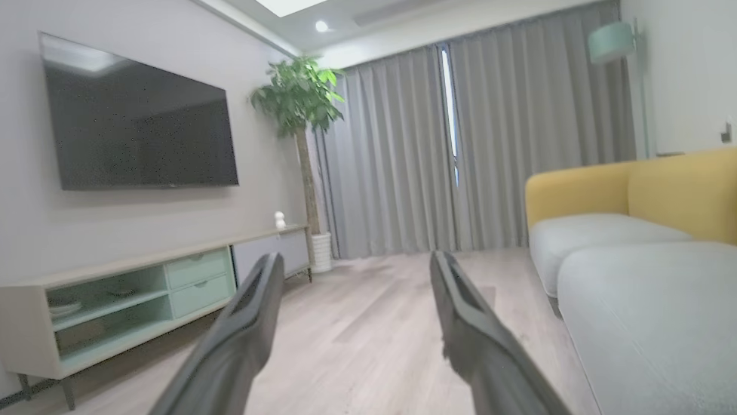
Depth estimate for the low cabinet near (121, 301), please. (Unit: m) 1.605 m.
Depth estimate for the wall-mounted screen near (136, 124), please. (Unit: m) 1.986 m.
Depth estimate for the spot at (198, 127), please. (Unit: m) 2.396 m.
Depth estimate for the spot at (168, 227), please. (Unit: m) 2.190 m.
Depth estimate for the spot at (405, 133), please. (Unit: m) 3.760 m.
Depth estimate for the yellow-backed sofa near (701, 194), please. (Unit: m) 1.501 m.
